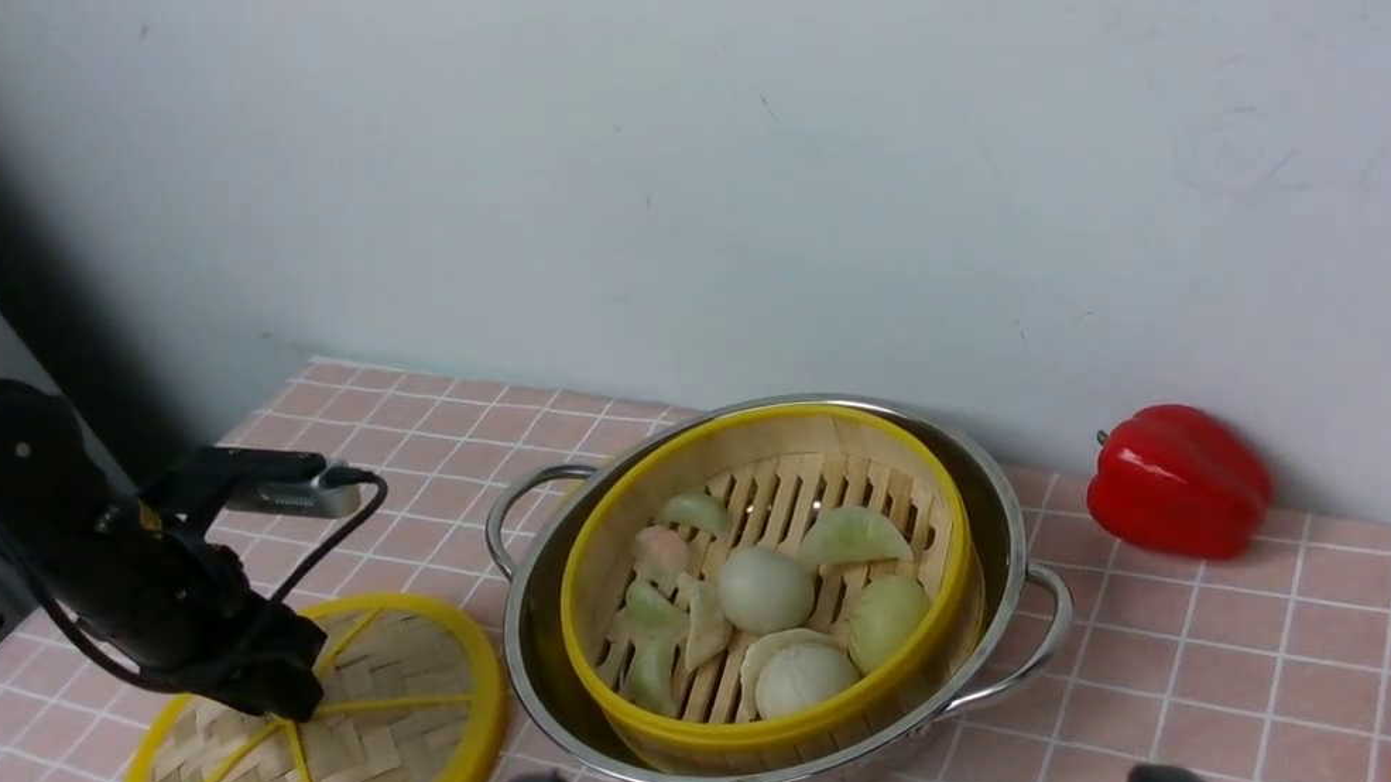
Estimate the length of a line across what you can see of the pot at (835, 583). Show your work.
Physical span: about 27.3 cm
Opposite edges: (516, 690), (1023, 521)
Apparent span = sqrt((1023 - 516)^2 + (690 - 521)^2) = 534 px
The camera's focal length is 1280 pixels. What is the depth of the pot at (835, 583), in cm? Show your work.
Distance = focal length * physical span / apparent span = 1280 * 27.3 / 534 = 65.4 cm
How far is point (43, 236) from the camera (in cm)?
112.9
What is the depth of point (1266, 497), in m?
0.689
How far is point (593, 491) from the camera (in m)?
0.747
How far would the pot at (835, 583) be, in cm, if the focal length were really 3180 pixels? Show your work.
Distance = focal length * physical span / apparent span = 3180 * 27.3 / 534 = 162.6 cm
